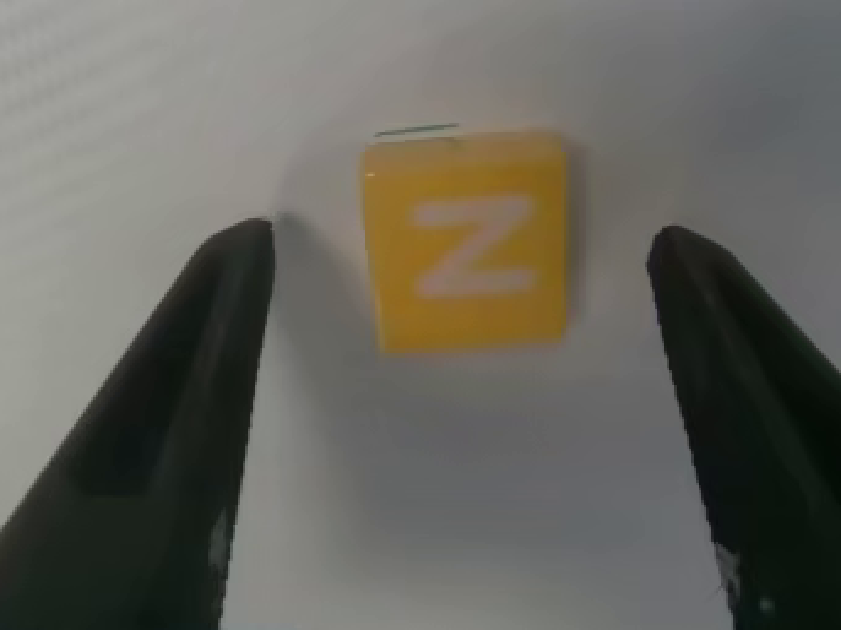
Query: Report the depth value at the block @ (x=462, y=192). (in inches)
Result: 4.4 inches
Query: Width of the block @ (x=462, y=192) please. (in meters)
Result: 0.028 meters
